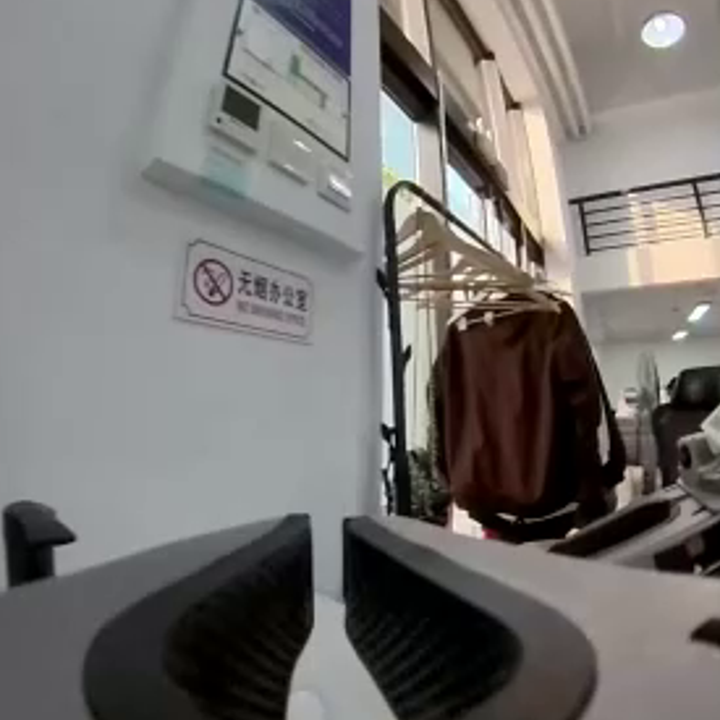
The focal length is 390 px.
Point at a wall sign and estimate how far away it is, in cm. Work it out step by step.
Pixel: (234, 291)
Edge pixels: (241, 331), (255, 259)
Apparent size = √((255 − 241)² + (331 − 259)²) = 73 px
Physical size ≈ 11.2 cm
Depth = focal length × physical size ÷ apparent size = 390 × 11.2 ÷ 73 = 59.8 cm
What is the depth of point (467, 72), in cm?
318.9
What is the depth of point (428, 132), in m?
1.861
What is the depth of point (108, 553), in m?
0.367
